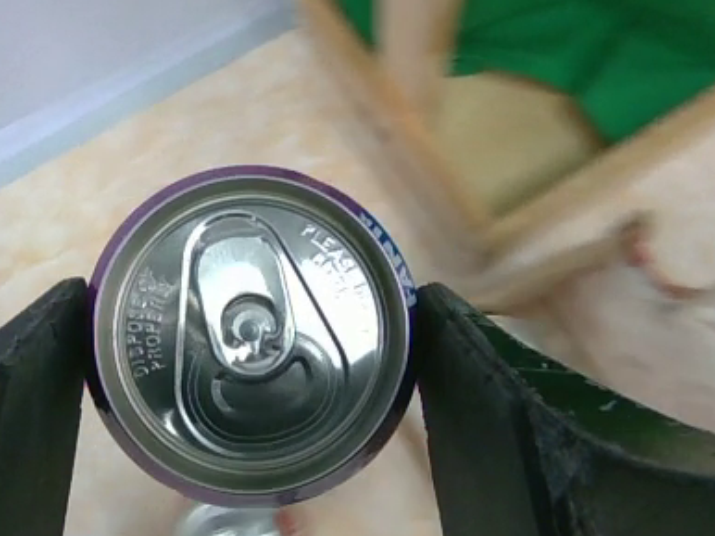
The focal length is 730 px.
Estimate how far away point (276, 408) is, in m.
0.124
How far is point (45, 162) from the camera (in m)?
0.557
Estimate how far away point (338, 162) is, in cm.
51.8
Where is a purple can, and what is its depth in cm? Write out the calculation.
Position in the image: (252, 379)
Edge pixels: (251, 165), (251, 505)
Size in pixels = 505 - 165 = 340 px
Physical size ≈ 5.9 cm
Distance from the camera = focal length × physical size / size in pixels = 730 × 5.9 / 340 = 12.7 cm
